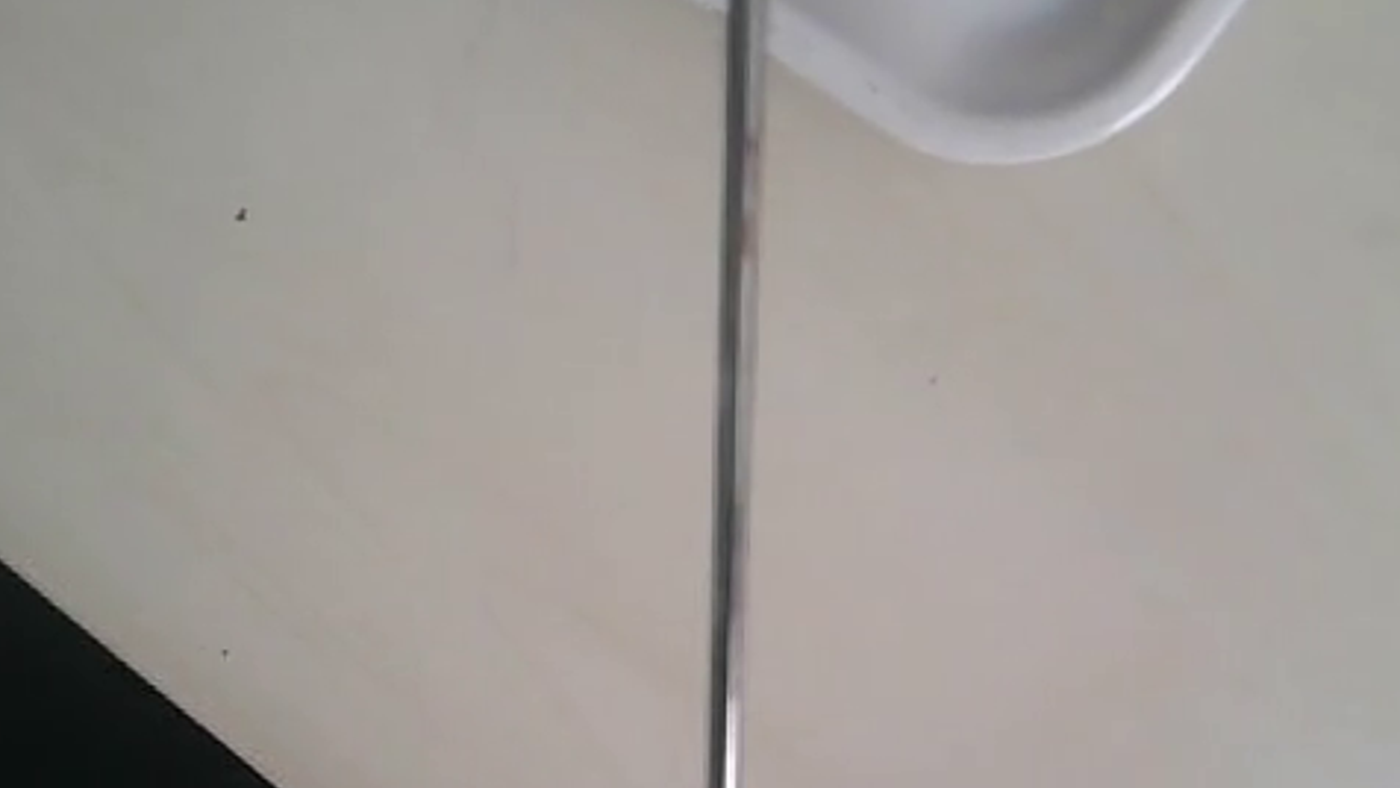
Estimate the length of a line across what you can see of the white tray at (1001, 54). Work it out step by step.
Real size ~ 6.0 cm
Edges: (775, 52), (1204, 52)
Apparent size = 1204 - 775 = 429 px
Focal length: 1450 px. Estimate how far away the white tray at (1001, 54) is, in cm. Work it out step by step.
Distance from the camera = focal length * real size / apparent size = 1450 * 6.0 / 429 = 20.3 cm
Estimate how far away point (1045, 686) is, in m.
0.247
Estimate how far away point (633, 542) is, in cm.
25.3
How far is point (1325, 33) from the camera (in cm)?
20.6
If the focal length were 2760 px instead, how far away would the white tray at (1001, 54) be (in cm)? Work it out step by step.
Distance from the camera = focal length * real size / apparent size = 2760 * 6.0 / 429 = 38.6 cm
